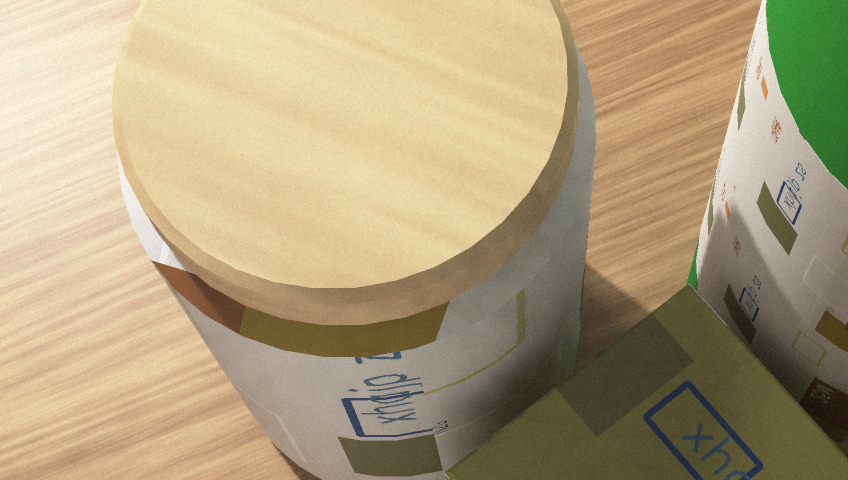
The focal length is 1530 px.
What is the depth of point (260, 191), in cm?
25.6
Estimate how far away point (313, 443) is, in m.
0.336
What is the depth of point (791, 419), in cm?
29.4
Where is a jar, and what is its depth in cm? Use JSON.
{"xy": [365, 212], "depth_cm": 25.4}
